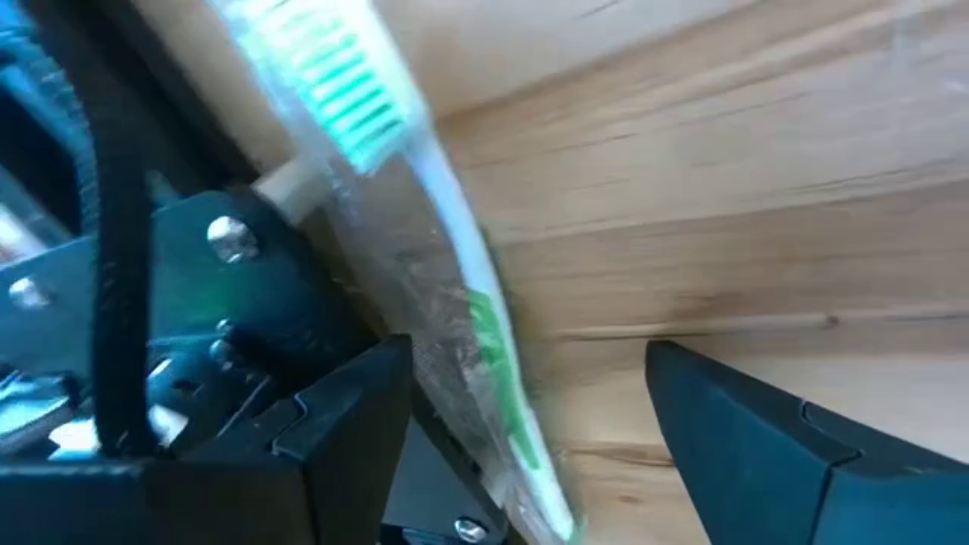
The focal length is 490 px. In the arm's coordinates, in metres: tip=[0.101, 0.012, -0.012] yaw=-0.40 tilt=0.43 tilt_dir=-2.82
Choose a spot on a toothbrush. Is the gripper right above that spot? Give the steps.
Toothbrush: at (321, 40)
Where the gripper would land: (538, 349)
Offset right in the picture ≈ -0.038 m
Offset up in the picture ≈ 0.064 m
Picture right, in the arm's axes = (cos(yaw), sin(yaw)) = (cos(-0.40), sin(-0.40)) = (0.921, -0.389)
Picture up, in the arm's axes = (-sin(yaw), cos(yaw)) = (0.389, 0.921)
Move = offset right × picture right + offset up × picture up = -0.038 × (0.921, -0.389) + 0.064 × (0.389, 0.921) = (-0.010, 0.074) m
Target = tip + move = (0.101, 0.012) + (-0.010, 0.074) = (0.091, 0.086) m
Distance to move = √((-0.010)² + 0.074²) = 0.075 m
Lined up (within 0.02 m)? 0.075 ≥ 0.02, so no
